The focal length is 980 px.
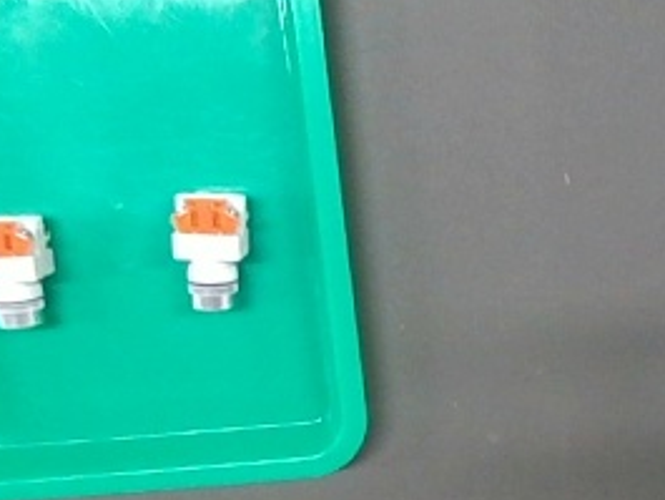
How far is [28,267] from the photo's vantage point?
1.845ft

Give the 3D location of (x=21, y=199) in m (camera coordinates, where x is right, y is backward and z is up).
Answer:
(-0.176, -0.587, 0.027)

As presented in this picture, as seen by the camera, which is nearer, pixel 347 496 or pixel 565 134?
pixel 565 134

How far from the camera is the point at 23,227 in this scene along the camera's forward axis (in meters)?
0.564

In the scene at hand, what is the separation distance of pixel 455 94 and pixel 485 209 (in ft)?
0.217

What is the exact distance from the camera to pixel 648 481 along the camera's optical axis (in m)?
0.570

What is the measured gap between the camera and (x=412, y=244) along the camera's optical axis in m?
0.564

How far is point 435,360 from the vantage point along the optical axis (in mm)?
574

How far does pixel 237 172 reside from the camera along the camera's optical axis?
570mm

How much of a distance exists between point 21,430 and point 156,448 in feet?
0.283

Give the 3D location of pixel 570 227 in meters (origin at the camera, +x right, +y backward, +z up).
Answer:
(0.137, -0.552, 0.013)

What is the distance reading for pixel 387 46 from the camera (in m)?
0.548

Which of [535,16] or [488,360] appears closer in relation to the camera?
[535,16]

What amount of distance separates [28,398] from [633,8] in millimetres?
418

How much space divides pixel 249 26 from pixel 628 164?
0.223 m

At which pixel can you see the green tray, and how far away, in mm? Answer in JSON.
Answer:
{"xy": [94, 433], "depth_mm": 606}

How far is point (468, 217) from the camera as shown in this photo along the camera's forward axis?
55.8 centimetres
